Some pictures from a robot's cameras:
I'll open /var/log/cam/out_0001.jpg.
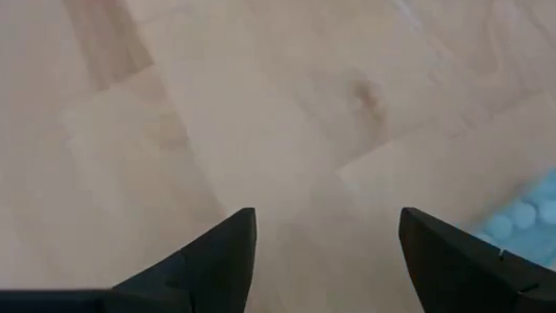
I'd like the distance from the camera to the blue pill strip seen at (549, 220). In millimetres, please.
119 millimeters

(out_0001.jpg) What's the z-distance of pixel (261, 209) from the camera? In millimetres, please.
134 millimeters

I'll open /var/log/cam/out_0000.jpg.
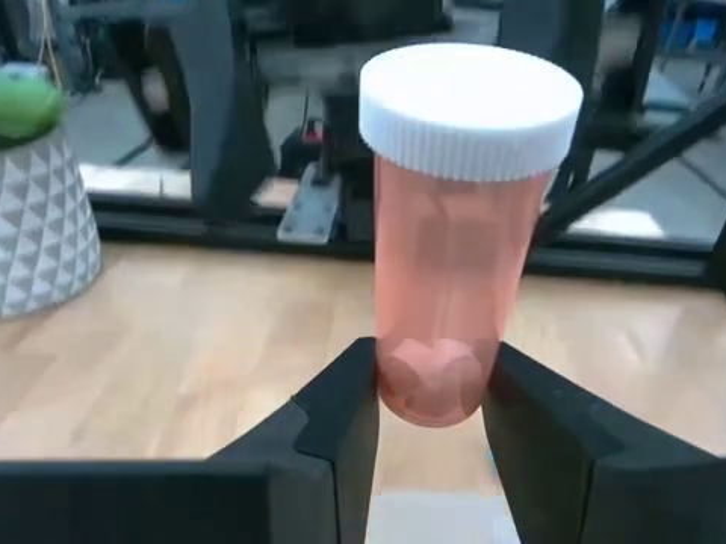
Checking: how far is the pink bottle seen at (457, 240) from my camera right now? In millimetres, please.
62 millimeters

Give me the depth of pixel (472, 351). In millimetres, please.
79 millimeters

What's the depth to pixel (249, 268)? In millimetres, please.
460 millimeters

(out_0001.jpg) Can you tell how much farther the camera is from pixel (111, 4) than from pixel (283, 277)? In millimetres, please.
29 millimeters

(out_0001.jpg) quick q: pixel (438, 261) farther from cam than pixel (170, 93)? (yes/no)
no

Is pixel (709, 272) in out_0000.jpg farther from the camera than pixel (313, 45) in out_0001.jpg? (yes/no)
yes

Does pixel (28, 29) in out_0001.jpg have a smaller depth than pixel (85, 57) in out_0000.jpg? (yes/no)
yes

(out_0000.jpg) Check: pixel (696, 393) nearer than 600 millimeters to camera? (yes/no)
yes

